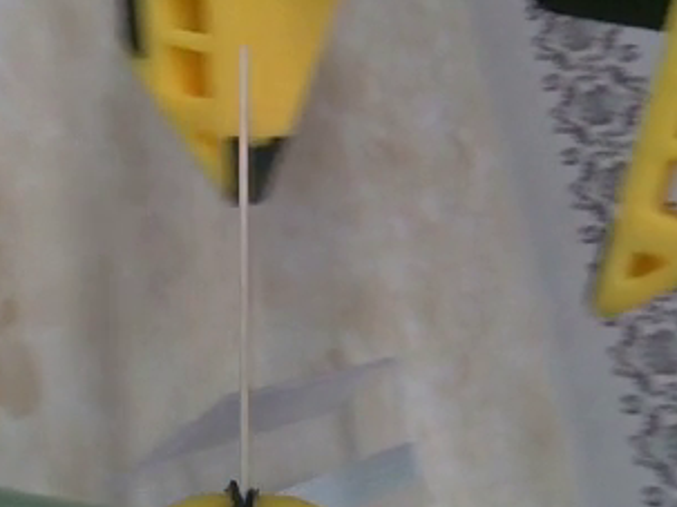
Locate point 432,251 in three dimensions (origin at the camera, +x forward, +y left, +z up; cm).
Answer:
(53.4, -5.4, 0.2)

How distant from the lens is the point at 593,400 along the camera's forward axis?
63.2 centimetres

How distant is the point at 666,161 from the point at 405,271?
37.0cm

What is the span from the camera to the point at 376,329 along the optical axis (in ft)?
1.510

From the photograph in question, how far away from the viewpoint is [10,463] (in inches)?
10.53

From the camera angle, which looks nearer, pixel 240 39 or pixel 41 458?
pixel 240 39

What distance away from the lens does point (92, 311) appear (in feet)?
1.019

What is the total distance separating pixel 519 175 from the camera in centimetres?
67.5

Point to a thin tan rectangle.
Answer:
(244, 318)

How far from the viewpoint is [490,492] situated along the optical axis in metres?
0.513

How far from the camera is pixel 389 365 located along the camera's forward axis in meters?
0.463

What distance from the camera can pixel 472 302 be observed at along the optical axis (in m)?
0.561

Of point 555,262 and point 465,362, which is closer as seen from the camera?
point 465,362

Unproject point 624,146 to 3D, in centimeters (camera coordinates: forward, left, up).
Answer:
(64.0, -19.9, 7.6)

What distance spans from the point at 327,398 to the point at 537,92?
36.0 centimetres

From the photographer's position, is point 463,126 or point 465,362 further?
point 463,126

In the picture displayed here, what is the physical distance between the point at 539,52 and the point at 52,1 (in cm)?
43.8

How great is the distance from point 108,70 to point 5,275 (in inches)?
4.20
